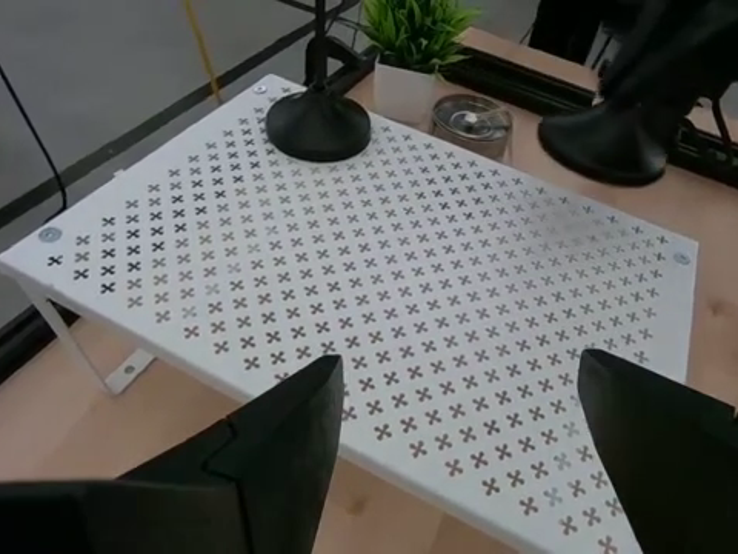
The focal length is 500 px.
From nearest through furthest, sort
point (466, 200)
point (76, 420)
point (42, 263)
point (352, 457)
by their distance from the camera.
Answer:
point (352, 457) → point (42, 263) → point (466, 200) → point (76, 420)

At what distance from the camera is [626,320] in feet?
0.822

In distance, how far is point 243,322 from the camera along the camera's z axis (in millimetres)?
235

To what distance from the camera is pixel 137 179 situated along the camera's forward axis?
0.292 metres

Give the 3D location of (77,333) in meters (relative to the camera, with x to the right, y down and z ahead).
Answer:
(-0.212, 0.041, 0.380)

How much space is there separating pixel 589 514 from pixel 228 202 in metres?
0.235

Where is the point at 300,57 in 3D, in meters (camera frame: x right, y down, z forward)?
(-0.319, -1.037, 2.394)

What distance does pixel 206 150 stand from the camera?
0.314 m

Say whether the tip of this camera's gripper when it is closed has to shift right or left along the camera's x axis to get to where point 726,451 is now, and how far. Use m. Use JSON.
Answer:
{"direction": "right", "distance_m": 0.026}

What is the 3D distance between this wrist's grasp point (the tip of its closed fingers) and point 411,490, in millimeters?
110

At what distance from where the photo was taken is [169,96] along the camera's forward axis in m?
2.111

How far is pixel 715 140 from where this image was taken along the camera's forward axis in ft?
1.904

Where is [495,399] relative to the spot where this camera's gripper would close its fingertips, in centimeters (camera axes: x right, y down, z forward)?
(3.7, 3.4, 10.9)

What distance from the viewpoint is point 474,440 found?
0.204 metres

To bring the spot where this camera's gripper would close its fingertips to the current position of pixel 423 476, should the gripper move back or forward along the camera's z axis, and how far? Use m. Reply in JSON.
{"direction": "forward", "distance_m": 0.086}

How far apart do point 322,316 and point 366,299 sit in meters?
0.024

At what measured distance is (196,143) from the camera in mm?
316

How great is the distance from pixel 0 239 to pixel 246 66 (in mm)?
1241

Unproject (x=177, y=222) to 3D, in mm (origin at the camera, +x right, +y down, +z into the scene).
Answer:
(-101, -29, 273)

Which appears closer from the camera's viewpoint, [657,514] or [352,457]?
[657,514]

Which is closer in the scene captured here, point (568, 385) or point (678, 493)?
point (678, 493)

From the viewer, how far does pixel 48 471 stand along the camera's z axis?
0.318 meters

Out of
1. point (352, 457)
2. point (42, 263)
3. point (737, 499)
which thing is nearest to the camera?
point (737, 499)

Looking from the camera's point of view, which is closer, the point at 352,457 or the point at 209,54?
the point at 352,457

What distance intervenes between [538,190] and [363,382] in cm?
17.9

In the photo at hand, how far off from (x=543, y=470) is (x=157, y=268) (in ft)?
0.658

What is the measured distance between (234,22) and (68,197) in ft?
4.525
